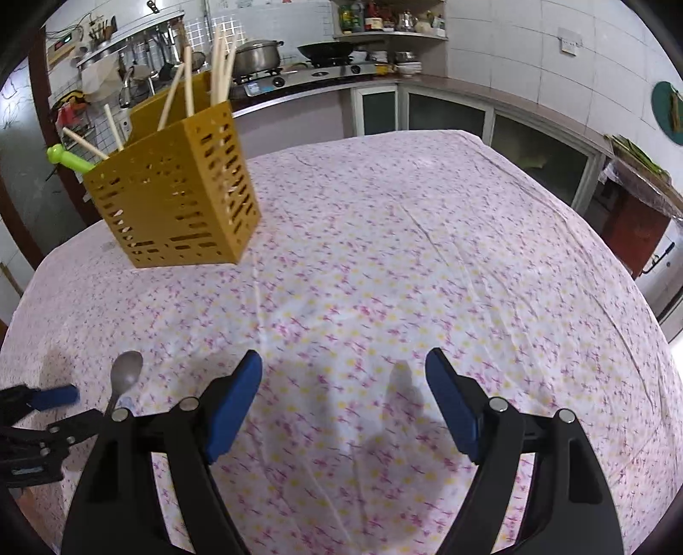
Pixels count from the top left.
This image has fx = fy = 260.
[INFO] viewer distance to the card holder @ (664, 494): Can't see any card holder
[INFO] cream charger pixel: No cream charger in view
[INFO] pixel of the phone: Not in the image
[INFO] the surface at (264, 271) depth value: 208 millimeters
